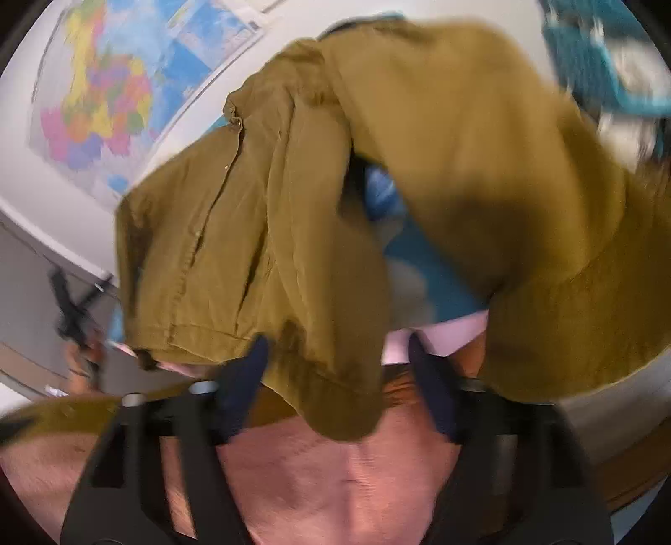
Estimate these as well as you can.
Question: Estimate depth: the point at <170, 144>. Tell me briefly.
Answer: About 56.0 cm.

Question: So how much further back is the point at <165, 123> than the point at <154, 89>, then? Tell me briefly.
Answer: Approximately 9.9 cm.

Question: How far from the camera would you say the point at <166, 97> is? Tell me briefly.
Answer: It's 42.7 cm away.

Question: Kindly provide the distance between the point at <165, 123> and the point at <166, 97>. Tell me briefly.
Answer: They're about 8.6 cm apart.

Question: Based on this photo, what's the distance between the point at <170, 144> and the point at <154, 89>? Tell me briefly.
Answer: About 18.6 cm, straight-line.

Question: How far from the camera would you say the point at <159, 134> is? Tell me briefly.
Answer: It's 52.2 cm away.

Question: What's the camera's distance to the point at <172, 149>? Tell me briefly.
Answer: Somewhere near 57.6 cm.

